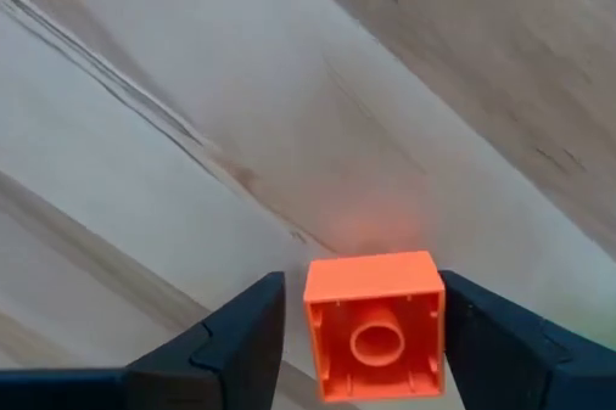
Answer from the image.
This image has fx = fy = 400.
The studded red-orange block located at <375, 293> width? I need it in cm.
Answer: 3.0 cm
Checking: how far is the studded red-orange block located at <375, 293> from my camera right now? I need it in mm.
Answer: 86 mm
